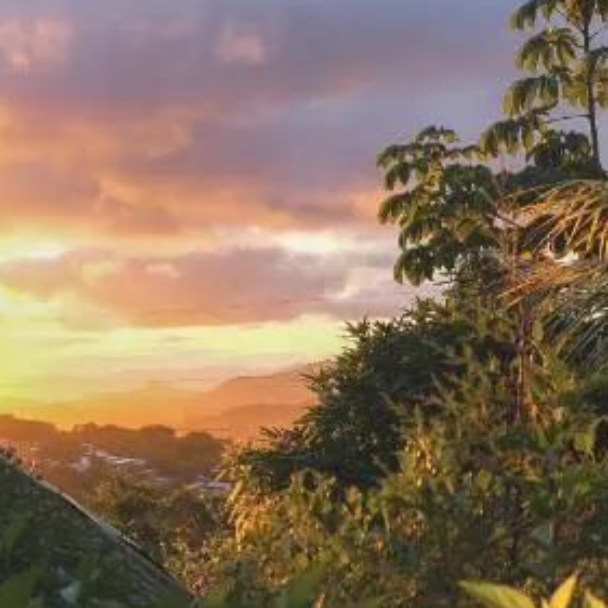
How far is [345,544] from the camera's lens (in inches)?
245

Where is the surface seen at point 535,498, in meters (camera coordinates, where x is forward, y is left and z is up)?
(4.38, -0.63, -0.53)

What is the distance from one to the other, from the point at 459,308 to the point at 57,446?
33.7 meters

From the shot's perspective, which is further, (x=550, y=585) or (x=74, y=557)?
(x=74, y=557)

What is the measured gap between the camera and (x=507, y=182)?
25.4 meters

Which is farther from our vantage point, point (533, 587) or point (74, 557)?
point (74, 557)

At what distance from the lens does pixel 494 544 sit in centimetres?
580

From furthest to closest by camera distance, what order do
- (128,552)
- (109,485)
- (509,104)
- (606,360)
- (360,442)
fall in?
(109,485) → (509,104) → (360,442) → (606,360) → (128,552)

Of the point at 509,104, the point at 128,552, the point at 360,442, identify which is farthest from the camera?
the point at 509,104

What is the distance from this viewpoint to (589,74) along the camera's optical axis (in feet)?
88.6

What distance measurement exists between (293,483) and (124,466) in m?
30.9

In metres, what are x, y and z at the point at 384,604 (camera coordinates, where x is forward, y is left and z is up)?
(5.73, -0.29, -1.07)

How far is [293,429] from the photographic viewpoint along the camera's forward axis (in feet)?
61.2

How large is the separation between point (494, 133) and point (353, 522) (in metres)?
21.1

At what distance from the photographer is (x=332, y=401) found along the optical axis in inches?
723

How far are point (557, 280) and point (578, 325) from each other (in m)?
0.97

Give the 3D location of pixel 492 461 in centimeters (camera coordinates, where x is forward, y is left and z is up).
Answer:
(617, -72, -60)

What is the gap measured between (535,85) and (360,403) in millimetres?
10366

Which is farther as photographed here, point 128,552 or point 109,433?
point 109,433

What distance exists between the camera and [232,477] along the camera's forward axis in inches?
733

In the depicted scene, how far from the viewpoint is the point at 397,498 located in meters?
6.18

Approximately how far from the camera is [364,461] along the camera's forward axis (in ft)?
58.6

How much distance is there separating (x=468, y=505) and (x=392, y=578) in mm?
385
